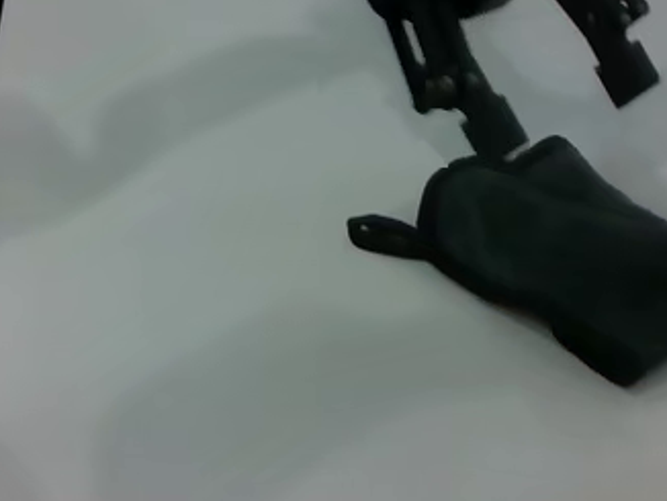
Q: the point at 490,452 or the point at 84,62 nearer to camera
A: The point at 490,452
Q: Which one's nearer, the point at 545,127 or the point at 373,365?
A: The point at 373,365
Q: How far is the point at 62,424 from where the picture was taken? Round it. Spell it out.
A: Forty-four centimetres
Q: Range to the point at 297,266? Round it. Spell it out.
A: Fifty centimetres
